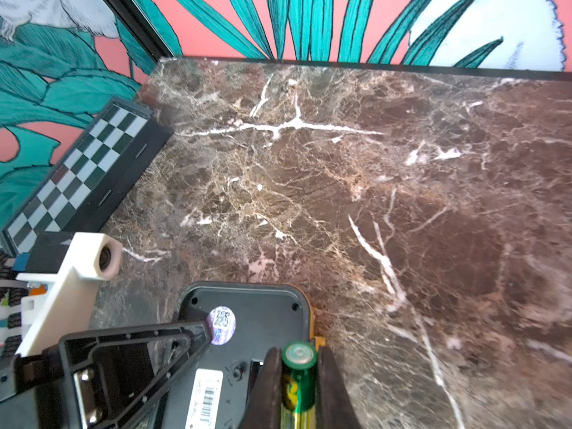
camera-to-point column 68, row 298 distance - 17 centimeters
point column 332, row 280 / point column 68, row 298 distance - 19 centimeters
nearer to lens (point column 14, row 230 / point column 332, row 280) - point column 332, row 280
distance from camera to point column 551, row 118 - 19 centimeters
point column 200, row 167 depth (from camera) - 32 centimeters
point column 519, row 226 to point column 14, row 230 dist - 57 centimeters
point column 200, row 167 to point column 551, row 118 dist - 35 centimeters
viewer distance to point column 316, row 248 - 22 centimeters
